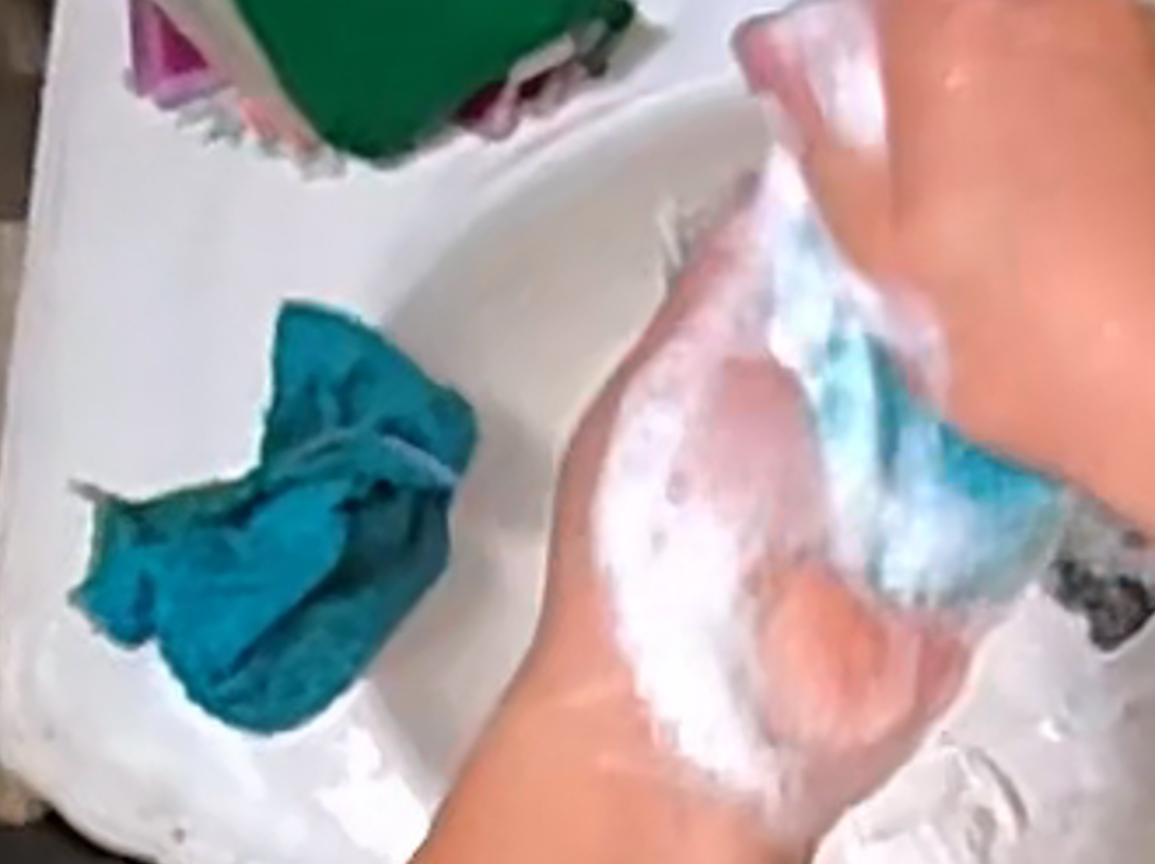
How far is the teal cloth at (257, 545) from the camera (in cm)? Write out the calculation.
Opposite edges: (409, 357), (166, 673)
True span: about 11.2 cm
Span in the image = sqrt((409 - 166)^2 + (673 - 357)^2) = 399 px
Focal length: about 2330 px
Distance = focal length * true span / span in the image = 2330 * 11.2 / 399 = 65.4 cm
